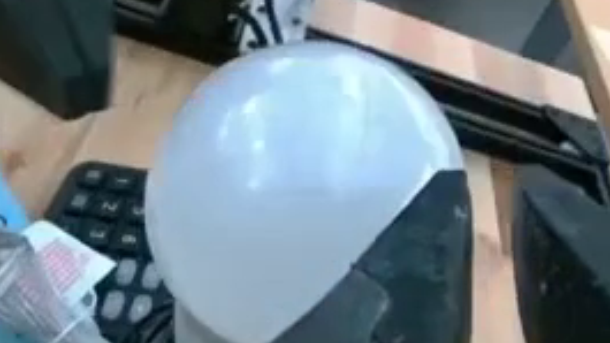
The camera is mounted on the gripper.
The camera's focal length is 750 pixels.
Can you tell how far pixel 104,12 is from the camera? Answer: Approx. 15.4 cm.
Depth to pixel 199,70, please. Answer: Approx. 57.7 cm.
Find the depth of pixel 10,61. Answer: Approx. 15.5 cm.
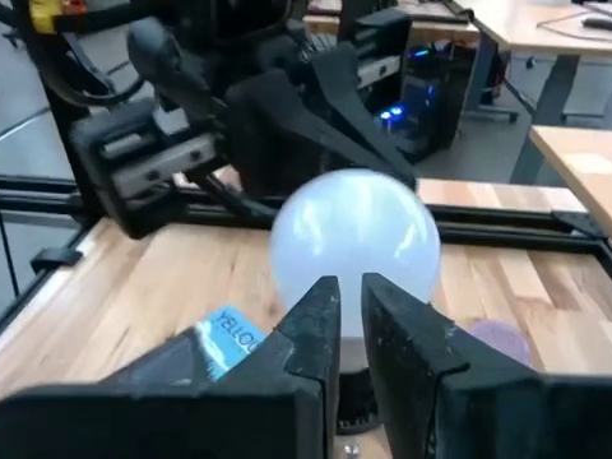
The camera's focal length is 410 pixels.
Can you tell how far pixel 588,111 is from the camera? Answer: Approx. 226.7 cm.
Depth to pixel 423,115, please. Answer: Approx. 211.9 cm.
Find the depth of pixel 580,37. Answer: Approx. 148.5 cm.
